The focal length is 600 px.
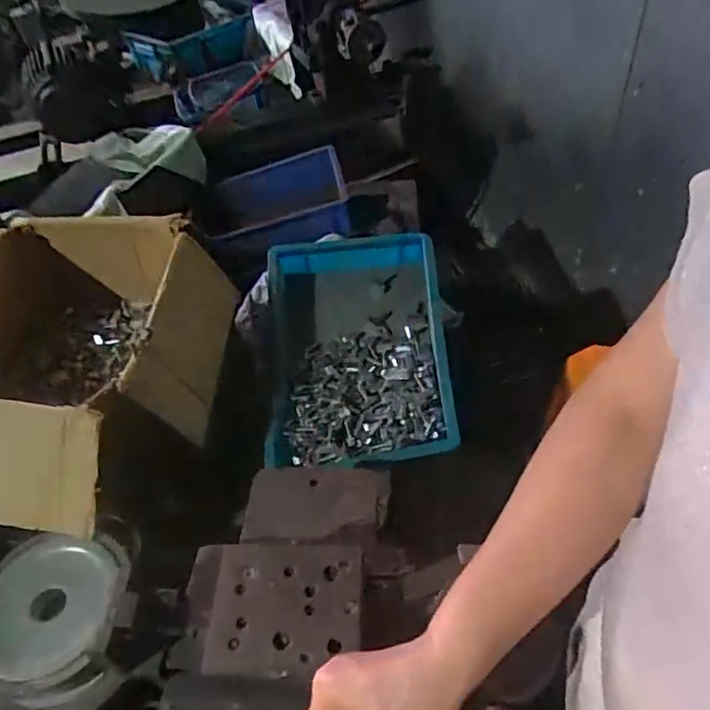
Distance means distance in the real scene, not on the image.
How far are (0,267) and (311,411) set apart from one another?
1.650ft

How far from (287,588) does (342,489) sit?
0.171 meters

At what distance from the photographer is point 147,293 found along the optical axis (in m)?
0.939

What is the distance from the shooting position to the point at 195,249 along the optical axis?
2.699 ft

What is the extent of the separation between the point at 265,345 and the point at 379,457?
29.0 centimetres

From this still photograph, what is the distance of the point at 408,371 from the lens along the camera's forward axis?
0.837 metres

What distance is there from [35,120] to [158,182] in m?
0.586

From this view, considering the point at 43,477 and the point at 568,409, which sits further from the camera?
the point at 43,477

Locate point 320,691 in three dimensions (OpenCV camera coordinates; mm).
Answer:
(-20, 193, 344)

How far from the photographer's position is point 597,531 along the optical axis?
366 millimetres

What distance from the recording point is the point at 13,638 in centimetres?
57.6

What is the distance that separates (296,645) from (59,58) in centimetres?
142.0

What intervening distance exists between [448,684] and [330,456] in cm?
45.6

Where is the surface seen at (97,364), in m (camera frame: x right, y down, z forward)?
(-0.368, 0.013, 0.858)

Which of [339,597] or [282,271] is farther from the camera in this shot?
[282,271]

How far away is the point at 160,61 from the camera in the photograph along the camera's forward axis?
1.655 meters

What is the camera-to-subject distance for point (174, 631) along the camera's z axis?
1.501ft

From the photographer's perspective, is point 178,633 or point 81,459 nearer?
point 178,633

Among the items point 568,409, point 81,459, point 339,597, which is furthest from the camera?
point 81,459

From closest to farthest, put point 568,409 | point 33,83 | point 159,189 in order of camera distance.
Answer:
1. point 568,409
2. point 159,189
3. point 33,83

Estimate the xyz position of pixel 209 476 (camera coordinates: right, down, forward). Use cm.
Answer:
(-18.2, 15.3, 75.3)

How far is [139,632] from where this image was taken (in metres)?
0.438

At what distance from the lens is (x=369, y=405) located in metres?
0.827
